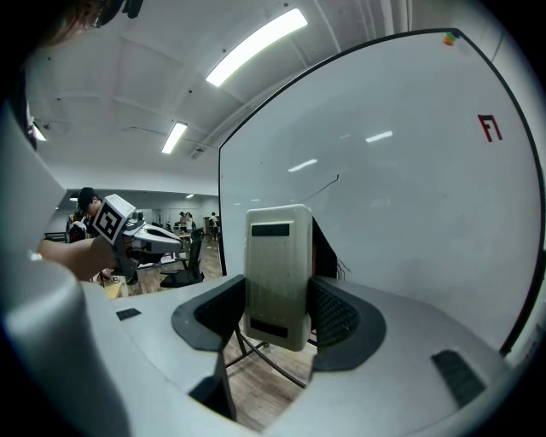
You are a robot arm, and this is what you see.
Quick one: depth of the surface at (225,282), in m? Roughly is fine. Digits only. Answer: 0.08
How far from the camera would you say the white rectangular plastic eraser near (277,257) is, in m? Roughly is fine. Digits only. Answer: 0.09
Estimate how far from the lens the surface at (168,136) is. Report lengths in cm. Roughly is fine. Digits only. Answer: 185
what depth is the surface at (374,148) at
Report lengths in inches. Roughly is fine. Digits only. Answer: 8
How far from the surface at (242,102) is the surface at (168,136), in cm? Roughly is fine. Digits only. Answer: 167
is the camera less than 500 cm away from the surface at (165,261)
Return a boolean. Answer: true
